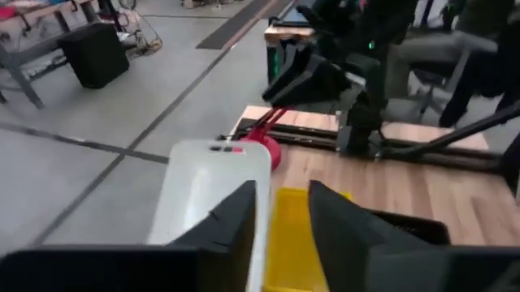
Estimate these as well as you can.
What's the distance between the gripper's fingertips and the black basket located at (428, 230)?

0.354 m

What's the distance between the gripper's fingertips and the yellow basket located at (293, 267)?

0.325 m

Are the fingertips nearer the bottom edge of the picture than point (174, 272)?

no

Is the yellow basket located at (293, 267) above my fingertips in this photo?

no

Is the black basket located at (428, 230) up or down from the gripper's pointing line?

down

